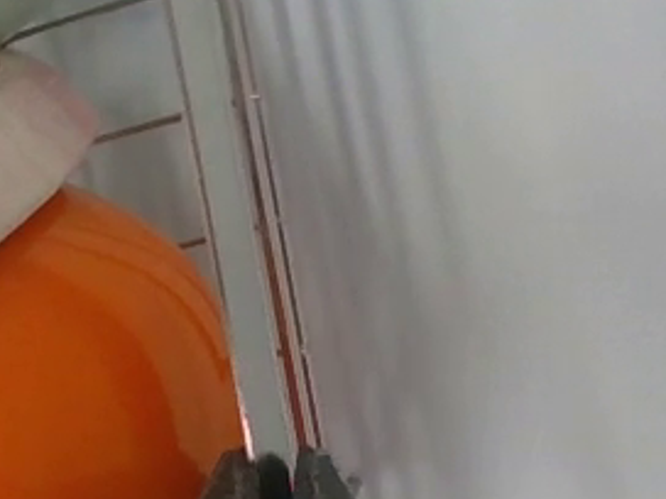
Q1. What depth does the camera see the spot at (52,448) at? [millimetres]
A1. 142 millimetres

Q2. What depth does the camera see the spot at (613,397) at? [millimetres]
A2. 224 millimetres

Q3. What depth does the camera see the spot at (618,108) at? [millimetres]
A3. 224 millimetres

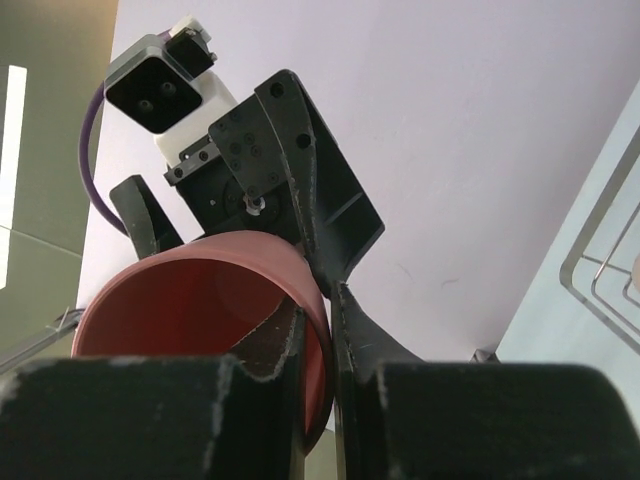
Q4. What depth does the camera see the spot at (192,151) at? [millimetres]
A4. 243 millimetres

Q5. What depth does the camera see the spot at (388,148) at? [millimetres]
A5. 763 millimetres

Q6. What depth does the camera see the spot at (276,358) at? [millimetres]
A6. 74 millimetres

